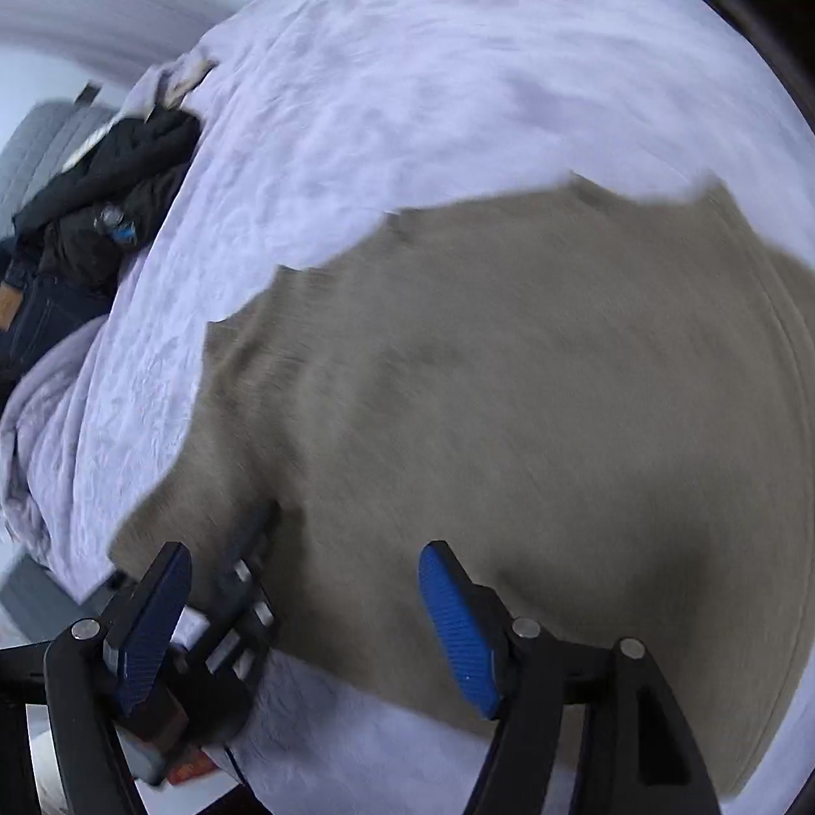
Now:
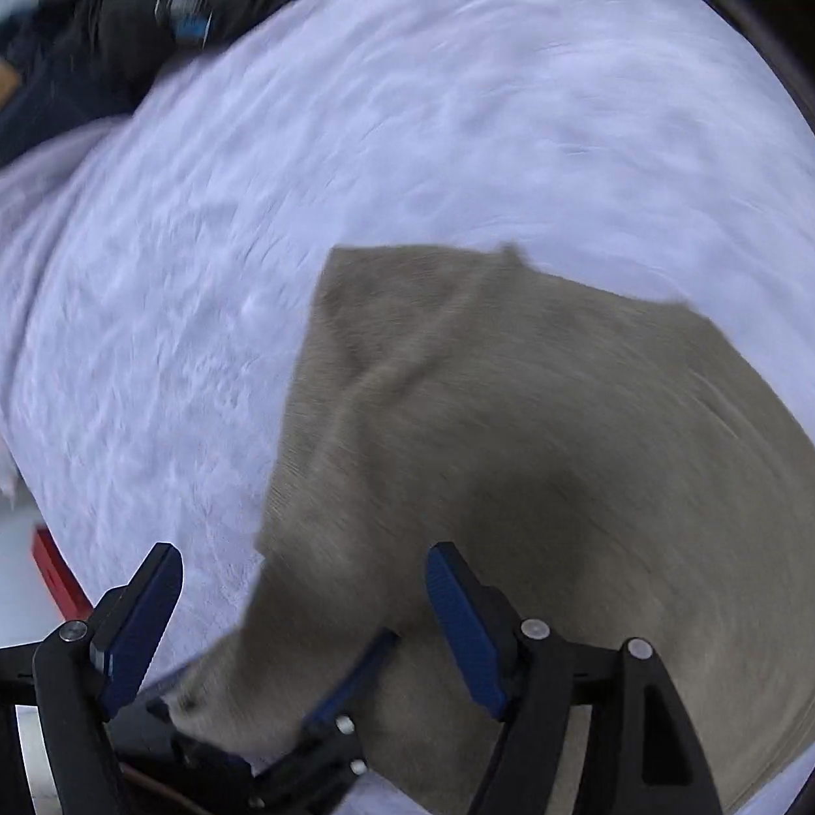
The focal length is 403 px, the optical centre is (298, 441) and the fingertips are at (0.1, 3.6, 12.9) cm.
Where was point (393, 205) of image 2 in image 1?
[242, 290]
